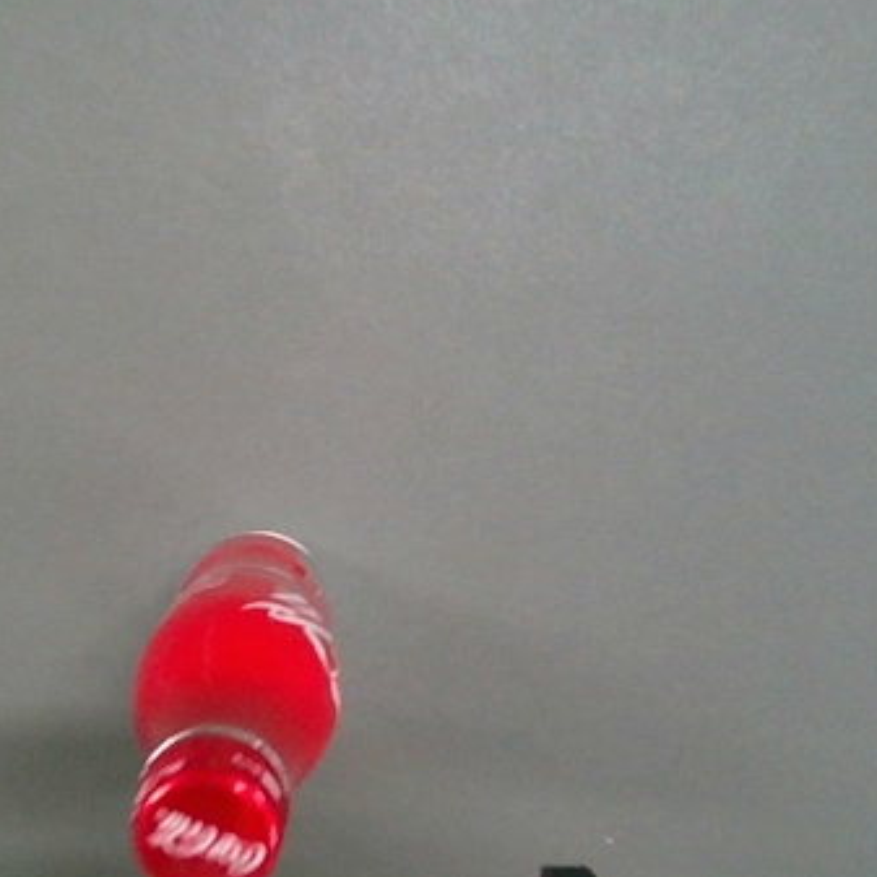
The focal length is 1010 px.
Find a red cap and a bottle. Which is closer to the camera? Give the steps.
Red cap: pixel (212, 808), depth ≈ 16.7 cm
Bottle: pixel (240, 696), depth ≈ 20.7 cm
Comparison: 16.7 < 20.7
Closer: red cap
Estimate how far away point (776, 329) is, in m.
0.34
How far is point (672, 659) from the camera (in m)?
0.36
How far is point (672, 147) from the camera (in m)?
0.33
